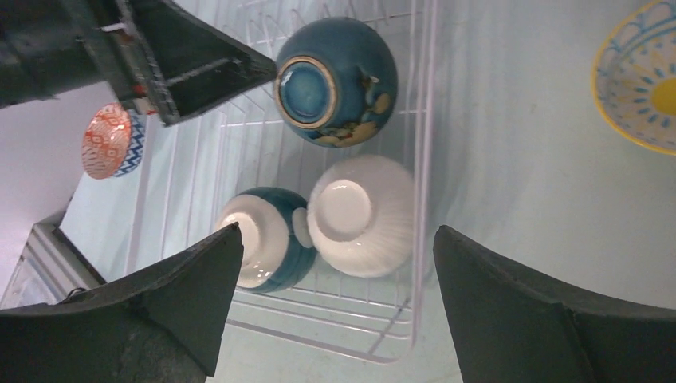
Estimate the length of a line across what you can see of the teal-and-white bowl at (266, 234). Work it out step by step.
Physical size ≈ 10.6 cm
Edge pixels: (256, 187), (278, 290)
Size in the image = √((278 - 256)² + (290 - 187)²) = 105 px
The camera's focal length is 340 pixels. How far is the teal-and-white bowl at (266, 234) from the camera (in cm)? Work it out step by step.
Distance from the camera = focal length · physical size / size in the image = 340 · 10.6 / 105 = 34.3 cm
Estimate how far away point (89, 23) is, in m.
0.18
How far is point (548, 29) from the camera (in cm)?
31.6
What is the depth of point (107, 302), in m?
0.07
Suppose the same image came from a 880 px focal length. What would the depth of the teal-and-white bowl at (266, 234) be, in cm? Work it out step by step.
Distance from the camera = focal length · physical size / size in the image = 880 · 10.6 / 105 = 88.8 cm
